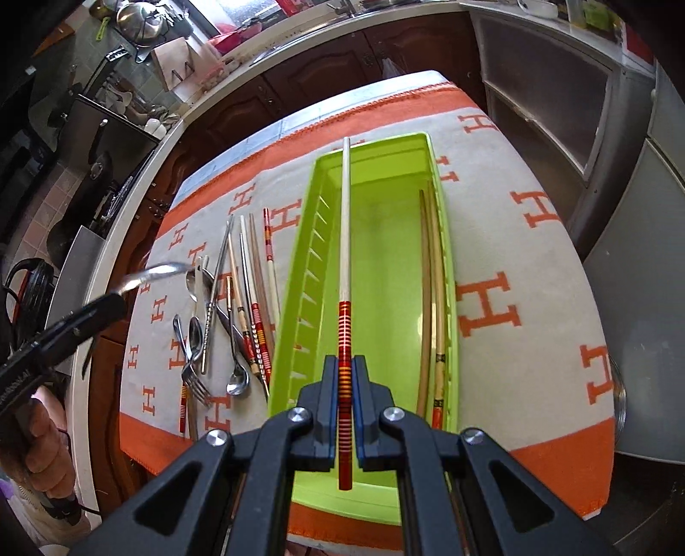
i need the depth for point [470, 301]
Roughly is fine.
It's roughly 0.18 meters from the lens.
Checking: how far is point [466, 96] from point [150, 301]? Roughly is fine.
Roughly 0.63 meters.
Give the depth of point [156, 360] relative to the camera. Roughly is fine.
Approximately 0.31 meters.
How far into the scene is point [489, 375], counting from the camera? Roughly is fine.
0.15 meters or so.
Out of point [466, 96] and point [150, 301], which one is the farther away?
Point [150, 301] sits farther back.
